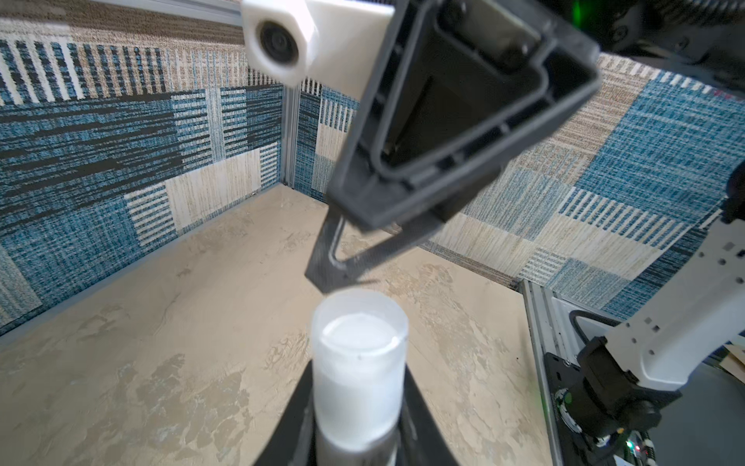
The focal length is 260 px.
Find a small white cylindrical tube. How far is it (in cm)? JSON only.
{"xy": [359, 355], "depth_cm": 5.9}
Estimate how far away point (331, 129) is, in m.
0.715
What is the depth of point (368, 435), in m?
0.066
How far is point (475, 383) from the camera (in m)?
0.427
